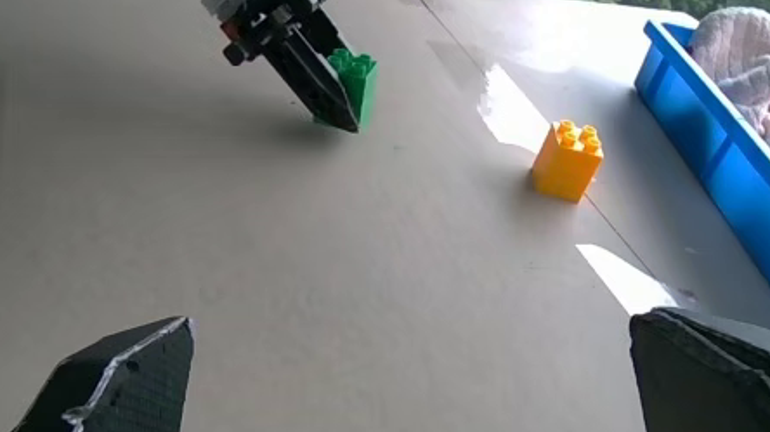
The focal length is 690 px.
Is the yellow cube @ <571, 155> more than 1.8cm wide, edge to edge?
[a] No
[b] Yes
b
